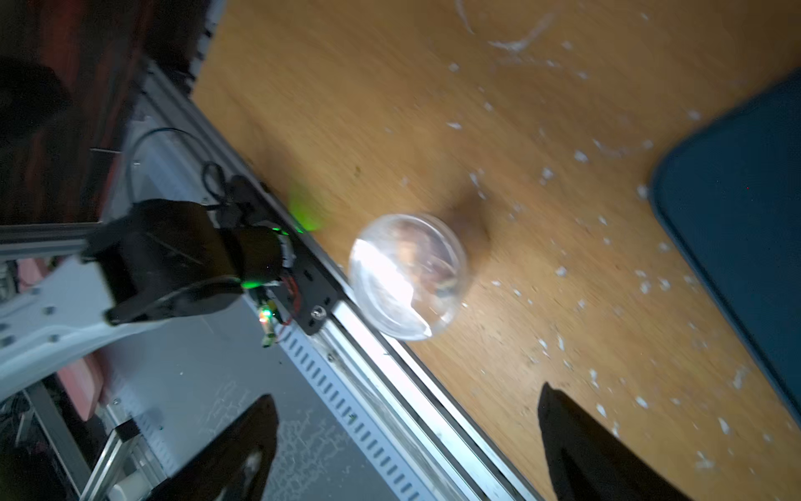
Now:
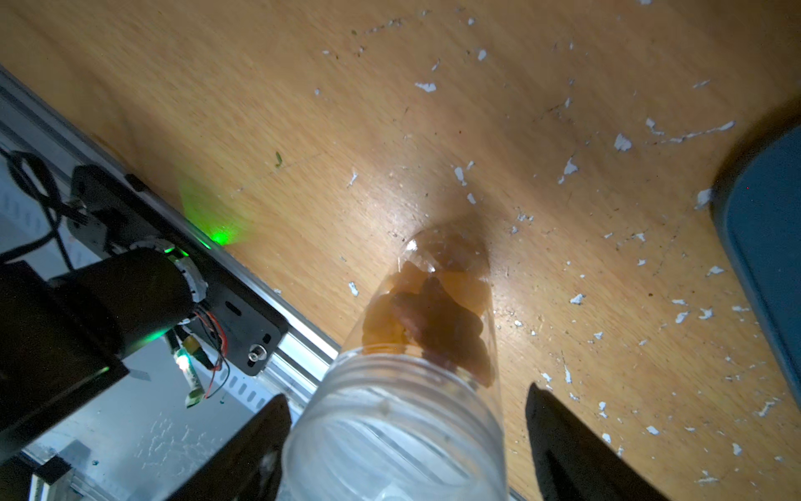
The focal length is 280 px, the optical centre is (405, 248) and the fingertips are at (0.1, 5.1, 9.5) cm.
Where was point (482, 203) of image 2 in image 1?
[489, 198]
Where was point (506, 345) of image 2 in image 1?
[508, 312]
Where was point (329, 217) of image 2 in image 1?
[384, 209]
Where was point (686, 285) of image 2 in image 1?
[644, 259]
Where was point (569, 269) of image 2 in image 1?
[553, 246]
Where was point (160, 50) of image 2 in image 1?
[300, 109]
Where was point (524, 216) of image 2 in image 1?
[518, 207]
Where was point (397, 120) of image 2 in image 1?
[435, 145]
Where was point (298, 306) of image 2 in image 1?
[353, 278]
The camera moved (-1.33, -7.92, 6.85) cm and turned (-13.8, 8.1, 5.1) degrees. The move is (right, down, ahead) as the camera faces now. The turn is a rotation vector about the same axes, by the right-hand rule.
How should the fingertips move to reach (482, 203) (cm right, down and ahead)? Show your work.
Same point in image 1: (489, 198)
Lens distortion: small
Without the rotation = (489, 198) rotated by (13.8, -8.1, -5.1) degrees = (444, 121)
Parallax in y = 121 - 203 = -82 px
Pixels from centre = 121 - 248 = -127 px
Depth = (focal length * move down - pixels from centre * move ahead) / parallax = (280 * (-7.92) - (-127) * 6.85) / (-82) = (-2217.6 - (-869.95)) / (-82) = -1347.65 / (-82) = 16.4 cm
Right of the camera ~ 4.5 cm
Down from the camera ~ -2.5 cm
From the fingertips = (right, down, depth) - fingertips = (4.5, -2.5, 16.4) - (0.1, 5.1, 9.5) = (4.4, -7.6, 6.9) cm
Between the fingers? no
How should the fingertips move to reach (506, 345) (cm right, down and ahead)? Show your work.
Same point in image 1: (508, 312)
Lens distortion: small
Without the rotation = (508, 312) rotated by (13.8, -8.1, -5.1) degrees = (465, 235)
Parallax in y = 235 - 345 = -110 px
Pixels from centre = 235 - 248 = -13 px
Depth = (focal length * move down - pixels from centre * move ahead) / parallax = (280 * (-7.92) - (-13) * 6.85) / (-110) = (-2217.6 - (-89.05)) / (-110) = -2128.55 / (-110) = 19.4 cm
Right of the camera ~ 7.0 cm
Down from the camera ~ 6.2 cm
From the fingertips = (right, down, depth) - fingertips = (7.0, 6.2, 19.4) - (0.1, 5.1, 9.5) = (6.9, 1.1, 9.9) cm
Between the fingers? no
